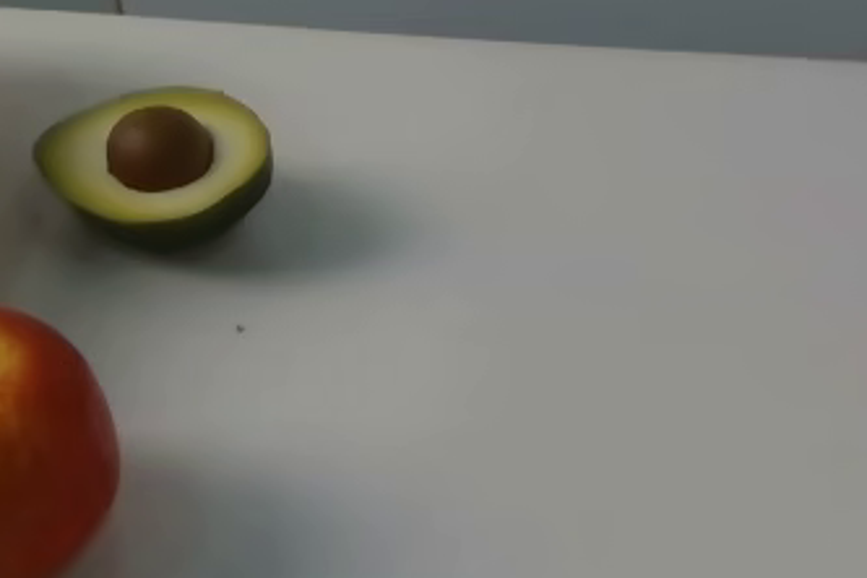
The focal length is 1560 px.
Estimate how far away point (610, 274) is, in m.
0.567
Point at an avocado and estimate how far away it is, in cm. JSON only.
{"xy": [165, 167], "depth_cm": 54.7}
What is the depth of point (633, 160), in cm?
61.1
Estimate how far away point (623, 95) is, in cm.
64.0
